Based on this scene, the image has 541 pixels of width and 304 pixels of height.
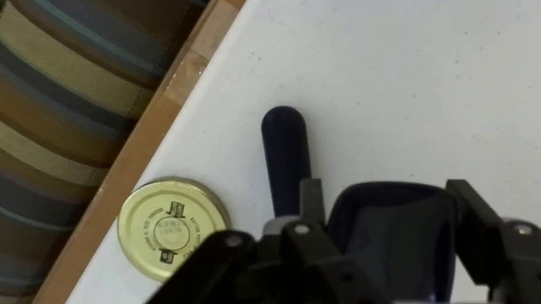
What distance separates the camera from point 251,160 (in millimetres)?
261

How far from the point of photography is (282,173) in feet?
0.79

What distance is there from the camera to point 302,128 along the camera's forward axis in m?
0.24

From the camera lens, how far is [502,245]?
115mm

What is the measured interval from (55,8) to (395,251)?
274 millimetres

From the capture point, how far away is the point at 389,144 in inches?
9.76

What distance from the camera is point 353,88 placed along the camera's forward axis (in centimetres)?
24.3

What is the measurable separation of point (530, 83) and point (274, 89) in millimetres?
139

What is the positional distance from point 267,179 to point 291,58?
0.235 ft

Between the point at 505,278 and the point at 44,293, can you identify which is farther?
the point at 44,293

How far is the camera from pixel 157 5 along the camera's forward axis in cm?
30.5

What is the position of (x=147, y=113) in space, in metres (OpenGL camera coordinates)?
(-0.082, 0.026, -0.307)

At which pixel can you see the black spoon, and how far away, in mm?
(391, 251), 161 mm

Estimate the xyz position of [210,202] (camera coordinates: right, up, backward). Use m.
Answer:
(-0.034, -0.030, -0.263)

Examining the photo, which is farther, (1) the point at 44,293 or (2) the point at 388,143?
(1) the point at 44,293

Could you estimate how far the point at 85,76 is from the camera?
1.045 feet

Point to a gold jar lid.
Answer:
(172,231)

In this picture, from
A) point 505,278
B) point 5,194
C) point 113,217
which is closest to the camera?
point 505,278

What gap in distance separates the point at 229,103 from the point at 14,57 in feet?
0.56
